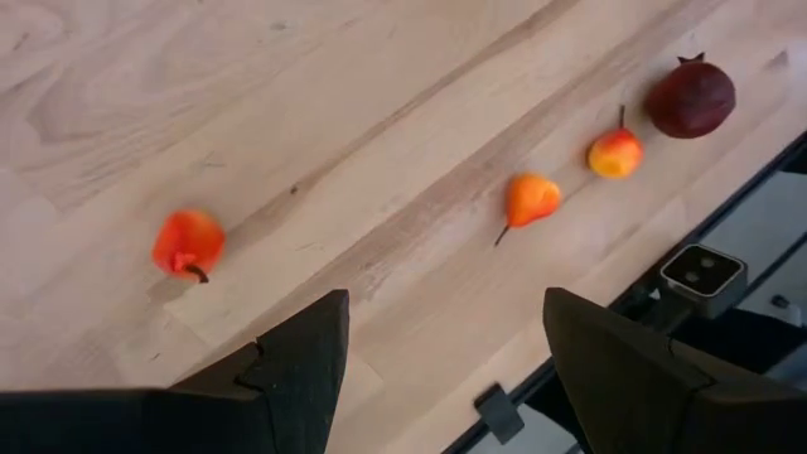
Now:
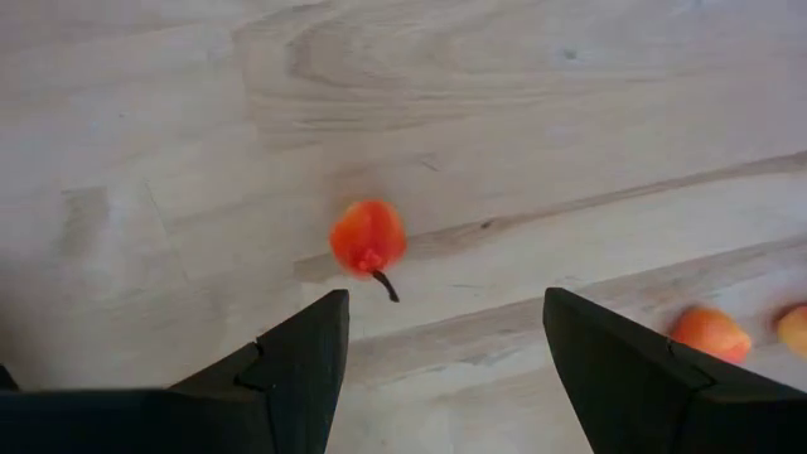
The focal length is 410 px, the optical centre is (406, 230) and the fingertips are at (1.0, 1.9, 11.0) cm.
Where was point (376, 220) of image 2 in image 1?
[181, 228]
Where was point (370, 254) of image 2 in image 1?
[179, 255]
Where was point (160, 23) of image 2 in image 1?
out of view
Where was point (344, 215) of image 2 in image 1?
[156, 235]
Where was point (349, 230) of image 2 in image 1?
[162, 245]
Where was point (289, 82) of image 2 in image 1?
[48, 149]
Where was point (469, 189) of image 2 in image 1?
[261, 168]
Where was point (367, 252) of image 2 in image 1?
[177, 255]
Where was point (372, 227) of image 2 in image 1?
[179, 234]
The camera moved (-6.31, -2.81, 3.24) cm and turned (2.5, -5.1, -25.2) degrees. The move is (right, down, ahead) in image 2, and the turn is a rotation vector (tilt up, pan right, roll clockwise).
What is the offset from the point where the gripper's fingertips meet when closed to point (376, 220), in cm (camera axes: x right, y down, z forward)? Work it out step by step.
Match in image 1: (181, 228)
Lens distortion: small
Corrected for the turn = (181, 228) rotated by (-2.5, 5.1, 25.2) degrees = (243, 161)
Disparity in x = 243 − 376 = -133 px
Pixels from centre = 243 − 406 = -163 px
Depth = (focal length × move right − pixels from centre × move ahead) / disparity = (410 × (-6.31) − (-163) × 3.24) / (-133) = (-2587.1 − (-528.12)) / (-133) = -2058.98 / (-133) = 15.5 cm
Right of the camera = (x − centre x) × depth / focal length = (376 − 406) × 15.5 / 410 = -1.1 cm
Down from the camera = (y − centre y) × depth / focal length = (220 − 230) × 15.5 / 410 = -0.4 cm
From the fingertips = (right, down, depth) − fingertips = (-1.1, -0.4, 15.5) − (1.0, 1.9, 11.0) = (-2.1, -2.3, 4.5) cm
Is that point where the fingertips would close? no
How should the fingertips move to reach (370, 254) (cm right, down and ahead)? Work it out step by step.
Match in image 1: (179, 255)
Lens distortion: small
Corrected for the turn = (179, 255) rotated by (-2.5, 5.1, 25.2) degrees = (230, 184)
Disparity in x = 230 − 370 = -140 px
Pixels from centre = 230 − 406 = -176 px
Depth = (focal length × move right − pixels from centre × move ahead) / disparity = (410 × (-6.31) − (-176) × 3.24) / (-140) = (-2587.1 − (-570.24)) / (-140) = -2016.86 / (-140) = 14.4 cm
Right of the camera = (x − centre x) × depth / focal length = (370 − 406) × 14.4 / 410 = -1.3 cm
Down from the camera = (y − centre y) × depth / focal length = (254 − 230) × 14.4 / 410 = 0.8 cm
From the fingertips = (right, down, depth) − fingertips = (-1.3, 0.8, 14.4) − (1.0, 1.9, 11.0) = (-2.3, -1.1, 3.4) cm
Is that point where the fingertips would close? no
